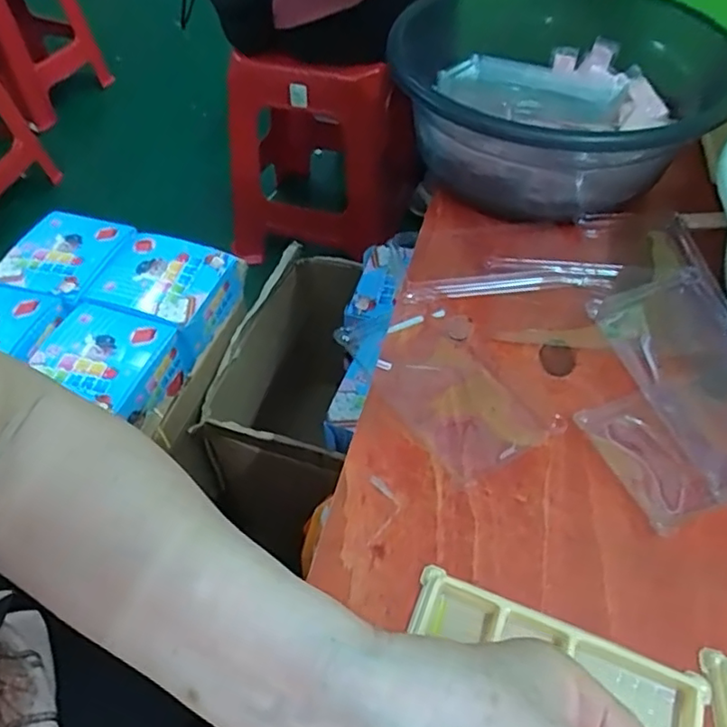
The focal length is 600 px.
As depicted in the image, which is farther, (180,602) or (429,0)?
(429,0)

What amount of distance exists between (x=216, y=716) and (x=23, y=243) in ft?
2.746

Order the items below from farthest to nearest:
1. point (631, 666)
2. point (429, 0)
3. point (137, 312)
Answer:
point (137, 312)
point (429, 0)
point (631, 666)

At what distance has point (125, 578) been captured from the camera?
0.231 metres

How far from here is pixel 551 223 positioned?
0.485 meters

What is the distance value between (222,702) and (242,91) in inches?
45.69

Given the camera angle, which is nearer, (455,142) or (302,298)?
(455,142)

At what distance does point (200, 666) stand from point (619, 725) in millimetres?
152

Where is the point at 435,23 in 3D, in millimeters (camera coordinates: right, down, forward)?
(68, -322, 578)

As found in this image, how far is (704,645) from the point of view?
11.76 inches

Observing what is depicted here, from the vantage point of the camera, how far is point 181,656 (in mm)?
219

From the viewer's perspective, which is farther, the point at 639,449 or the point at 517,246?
the point at 517,246

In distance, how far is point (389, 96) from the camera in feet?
3.634

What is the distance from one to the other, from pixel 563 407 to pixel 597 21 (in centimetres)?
36.3

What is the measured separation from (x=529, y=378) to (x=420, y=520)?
12.6 cm

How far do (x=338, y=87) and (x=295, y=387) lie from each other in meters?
0.571

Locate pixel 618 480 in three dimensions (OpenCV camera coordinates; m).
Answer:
(0.148, 0.068, 0.354)

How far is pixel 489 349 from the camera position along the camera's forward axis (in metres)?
0.418

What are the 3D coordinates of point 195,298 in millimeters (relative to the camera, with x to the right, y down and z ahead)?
(-228, -88, 807)

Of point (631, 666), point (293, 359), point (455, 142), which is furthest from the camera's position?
point (293, 359)

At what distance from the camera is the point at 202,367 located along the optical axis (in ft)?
2.717

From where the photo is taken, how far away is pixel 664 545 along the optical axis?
330 mm

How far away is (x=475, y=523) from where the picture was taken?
1.114ft
